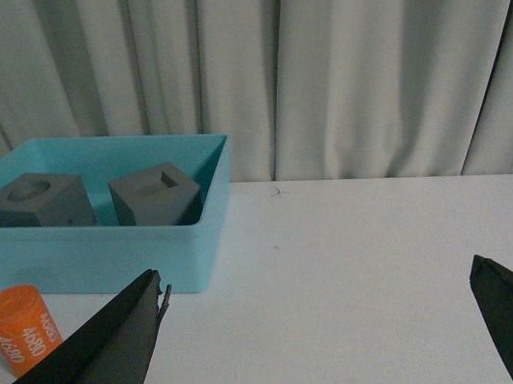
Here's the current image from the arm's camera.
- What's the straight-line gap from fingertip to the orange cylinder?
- 338 mm
